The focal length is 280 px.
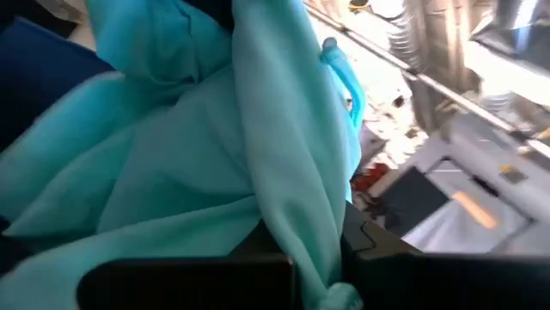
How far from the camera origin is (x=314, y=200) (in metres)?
0.07

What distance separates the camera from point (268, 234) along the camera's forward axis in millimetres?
67

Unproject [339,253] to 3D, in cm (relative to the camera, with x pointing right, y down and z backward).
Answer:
(1.6, 2.3, -6.7)

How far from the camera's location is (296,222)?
7.1 cm

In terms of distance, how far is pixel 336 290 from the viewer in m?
0.06

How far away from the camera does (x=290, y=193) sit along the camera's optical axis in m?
0.07

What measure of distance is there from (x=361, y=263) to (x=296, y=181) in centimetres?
2.7

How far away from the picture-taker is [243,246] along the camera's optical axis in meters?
0.06

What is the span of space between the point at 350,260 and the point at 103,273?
0.05 m

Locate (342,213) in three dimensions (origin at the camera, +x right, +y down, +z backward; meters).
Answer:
(0.019, 0.016, -0.078)

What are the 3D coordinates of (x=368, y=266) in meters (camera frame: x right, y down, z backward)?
(0.017, 0.021, -0.052)

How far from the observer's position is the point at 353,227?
7.0 cm

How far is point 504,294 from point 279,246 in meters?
0.04

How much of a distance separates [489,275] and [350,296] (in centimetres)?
3.2

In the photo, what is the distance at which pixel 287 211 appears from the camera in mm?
72

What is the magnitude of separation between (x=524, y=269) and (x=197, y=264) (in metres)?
0.04

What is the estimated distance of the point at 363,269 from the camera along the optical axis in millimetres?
53
